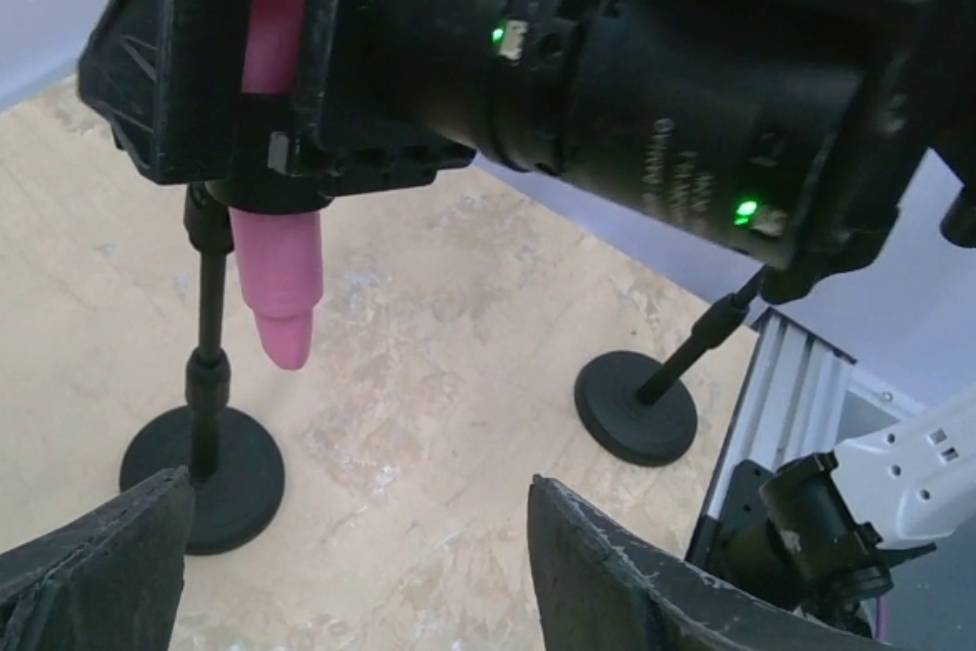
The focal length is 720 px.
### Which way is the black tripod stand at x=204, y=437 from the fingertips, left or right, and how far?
left 10.9cm

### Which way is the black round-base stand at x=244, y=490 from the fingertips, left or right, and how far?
left 9.6cm

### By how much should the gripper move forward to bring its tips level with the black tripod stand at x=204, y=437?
17.7cm

